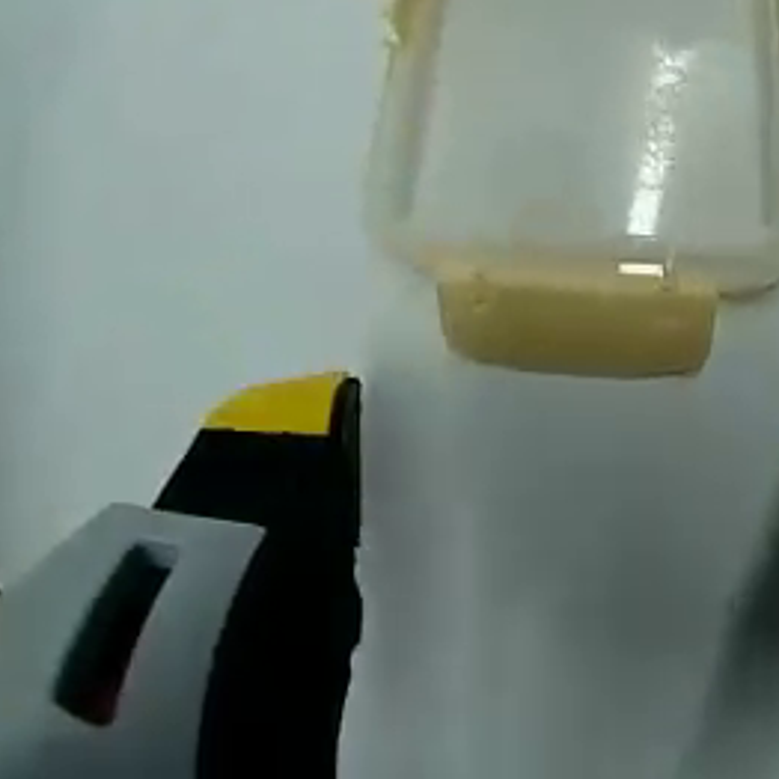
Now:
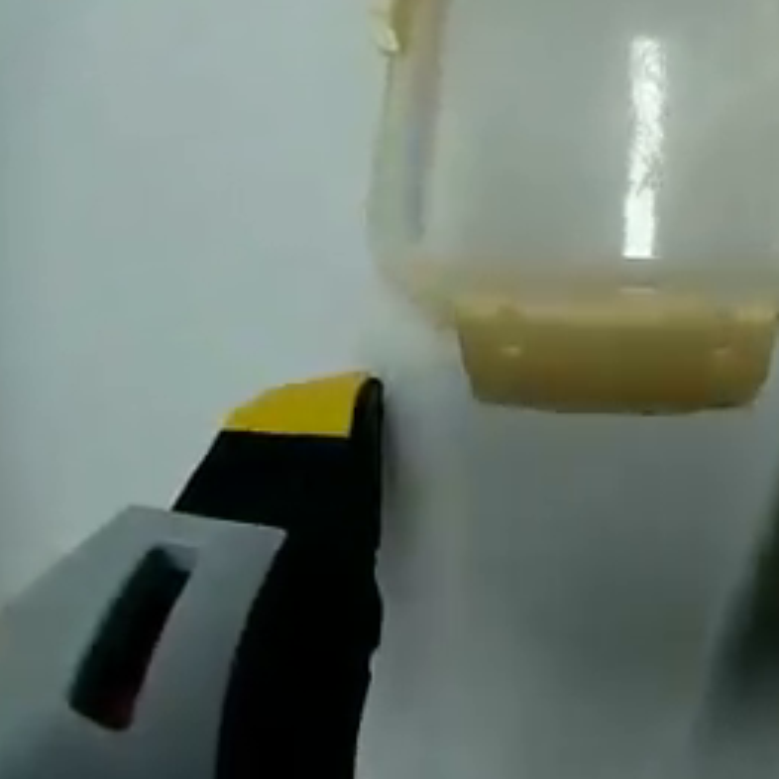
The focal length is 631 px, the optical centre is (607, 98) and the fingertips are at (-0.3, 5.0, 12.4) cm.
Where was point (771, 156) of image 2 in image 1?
[733, 150]
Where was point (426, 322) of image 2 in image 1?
[418, 292]
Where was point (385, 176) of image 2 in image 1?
[380, 159]
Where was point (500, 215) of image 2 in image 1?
[487, 196]
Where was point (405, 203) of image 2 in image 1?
[397, 184]
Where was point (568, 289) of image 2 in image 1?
[548, 264]
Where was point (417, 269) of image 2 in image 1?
[406, 243]
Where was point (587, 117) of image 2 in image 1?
[573, 109]
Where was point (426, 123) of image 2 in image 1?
[421, 111]
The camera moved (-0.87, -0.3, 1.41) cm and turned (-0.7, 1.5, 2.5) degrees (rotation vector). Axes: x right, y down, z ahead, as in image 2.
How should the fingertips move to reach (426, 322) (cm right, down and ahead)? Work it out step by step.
In image 1: (418, 292)
Lens distortion: too large to triangulate
Estimated depth ≈ 13.2 cm
Right of the camera ≈ -4.1 cm
Down from the camera ≈ 5.1 cm
From the fingertips = (right, down, depth) - fingertips = (-4.1, 5.1, 13.2) - (-0.3, 5.0, 12.4) = (-3.8, 0.1, 0.8) cm
Is that point where the fingertips would close? maybe
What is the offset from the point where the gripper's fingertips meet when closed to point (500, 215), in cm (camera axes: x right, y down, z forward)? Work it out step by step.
In image 1: (487, 196)
Lens distortion: small
Without the rotation = (487, 196) rotated by (0.7, -1.5, -2.5) degrees = (474, 194)
Shift in x = 474 - 500 = -26 px
Pixels from centre = 474 - 607 = -133 px
Depth = (focal length * move right - pixels from centre * move ahead) / shift = (631 * (-0.87) - (-133) * 1.41) / (-26) = (-548.97 - (-187.53)) / (-26) = -361.44 / (-26) = 13.9 cm
Right of the camera = (x - centre x) * depth / focal length = (500 - 607) * 13.9 / 631 = -2.4 cm
Down from the camera = (y - centre y) * depth / focal length = (215 - 98) * 13.9 / 631 = 2.6 cm
From the fingertips = (right, down, depth) - fingertips = (-2.4, 2.6, 13.9) - (-0.3, 5.0, 12.4) = (-2.1, -2.4, 1.5) cm
Is that point where the fingertips would close? no
